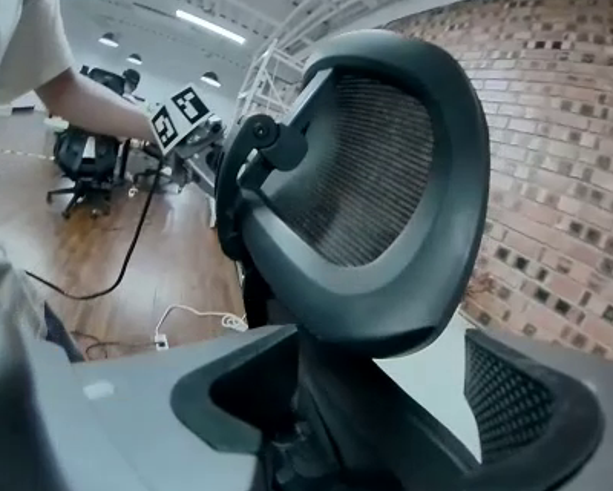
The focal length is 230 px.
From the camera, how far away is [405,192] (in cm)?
12.8

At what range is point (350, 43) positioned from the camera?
5.44 inches

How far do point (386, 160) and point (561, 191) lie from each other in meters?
0.769

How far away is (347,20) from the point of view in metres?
1.901

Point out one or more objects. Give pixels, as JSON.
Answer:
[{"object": "chair", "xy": [368, 189]}]

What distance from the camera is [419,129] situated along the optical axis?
0.115 m

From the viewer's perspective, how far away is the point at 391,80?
12.1 cm

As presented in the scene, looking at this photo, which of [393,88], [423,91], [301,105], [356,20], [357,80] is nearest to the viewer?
[423,91]

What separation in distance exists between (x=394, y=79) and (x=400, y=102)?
16mm

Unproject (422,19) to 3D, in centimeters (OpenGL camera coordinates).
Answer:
(64.3, 148.7, -96.3)

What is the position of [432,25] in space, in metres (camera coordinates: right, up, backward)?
(0.665, 1.341, -0.887)

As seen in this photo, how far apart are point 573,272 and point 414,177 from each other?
2.454ft

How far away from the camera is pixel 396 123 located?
128mm

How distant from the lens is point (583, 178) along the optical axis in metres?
0.348

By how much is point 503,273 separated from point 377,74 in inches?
31.10

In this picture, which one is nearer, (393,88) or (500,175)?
(393,88)

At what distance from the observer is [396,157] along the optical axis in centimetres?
13.2

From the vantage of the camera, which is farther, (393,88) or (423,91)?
(393,88)
